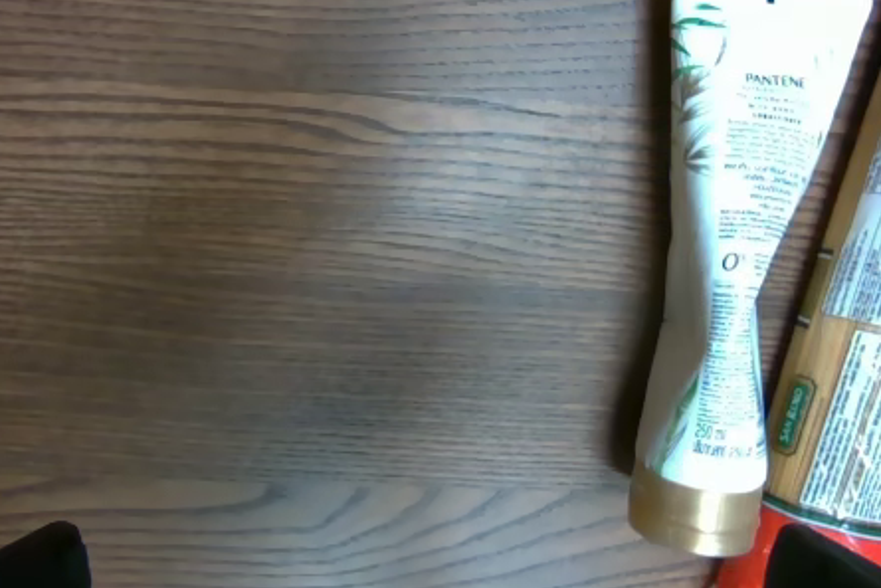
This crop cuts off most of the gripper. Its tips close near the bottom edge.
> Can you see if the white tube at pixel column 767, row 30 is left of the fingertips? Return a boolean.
False
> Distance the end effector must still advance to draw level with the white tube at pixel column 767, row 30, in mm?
178
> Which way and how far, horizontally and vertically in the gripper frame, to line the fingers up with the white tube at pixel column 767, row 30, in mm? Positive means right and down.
(124, -69)
